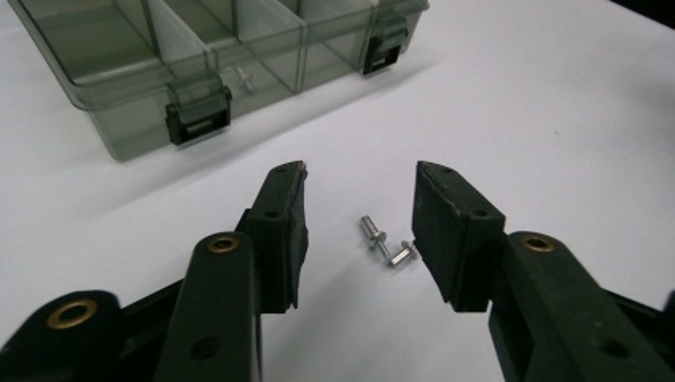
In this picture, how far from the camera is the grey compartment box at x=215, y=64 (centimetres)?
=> Approx. 14.0 centimeters
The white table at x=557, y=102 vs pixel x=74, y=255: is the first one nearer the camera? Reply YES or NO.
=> NO
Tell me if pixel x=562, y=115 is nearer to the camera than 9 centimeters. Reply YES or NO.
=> NO
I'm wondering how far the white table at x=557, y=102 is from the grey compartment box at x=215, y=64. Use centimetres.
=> Approx. 22.5 centimeters
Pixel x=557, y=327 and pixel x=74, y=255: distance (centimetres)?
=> Approx. 14.6 centimeters
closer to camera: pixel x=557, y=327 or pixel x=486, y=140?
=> Pixel x=557, y=327
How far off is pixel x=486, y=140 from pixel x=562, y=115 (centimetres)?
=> Approx. 7.5 centimeters
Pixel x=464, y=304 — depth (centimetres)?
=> Approx. 8.3 centimeters
